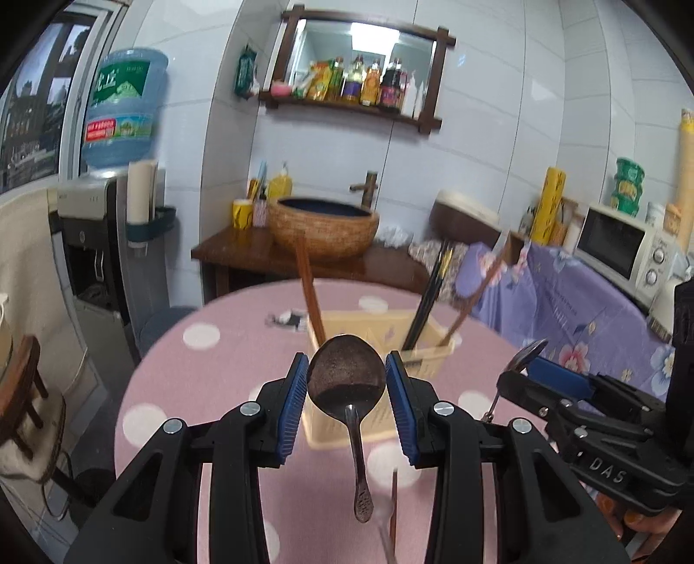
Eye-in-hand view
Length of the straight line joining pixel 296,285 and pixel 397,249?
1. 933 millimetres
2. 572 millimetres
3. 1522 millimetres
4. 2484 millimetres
2
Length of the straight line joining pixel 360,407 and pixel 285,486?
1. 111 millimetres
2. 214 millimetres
2
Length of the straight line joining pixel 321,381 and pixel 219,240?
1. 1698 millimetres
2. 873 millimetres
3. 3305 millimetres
2
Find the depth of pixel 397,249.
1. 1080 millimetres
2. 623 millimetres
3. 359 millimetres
1
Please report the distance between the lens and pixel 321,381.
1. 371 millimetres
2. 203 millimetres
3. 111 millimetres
3
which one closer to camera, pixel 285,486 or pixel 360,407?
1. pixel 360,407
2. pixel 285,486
1
